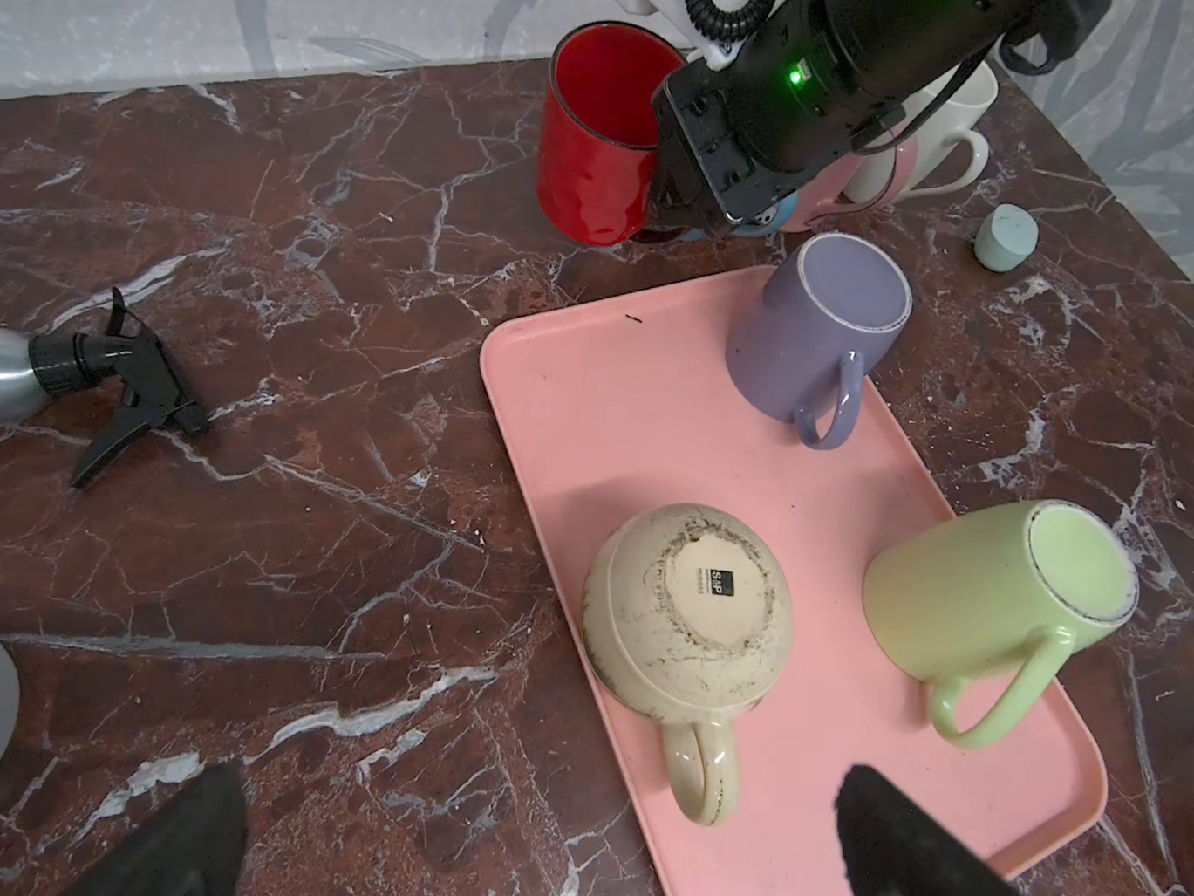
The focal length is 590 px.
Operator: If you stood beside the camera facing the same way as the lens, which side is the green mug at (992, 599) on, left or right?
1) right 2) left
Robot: 1)
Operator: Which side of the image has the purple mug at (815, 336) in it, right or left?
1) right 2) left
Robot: 1)
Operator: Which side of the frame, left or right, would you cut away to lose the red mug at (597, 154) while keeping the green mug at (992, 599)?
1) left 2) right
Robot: 1)
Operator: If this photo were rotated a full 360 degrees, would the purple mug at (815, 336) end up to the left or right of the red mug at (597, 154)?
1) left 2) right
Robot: 2)
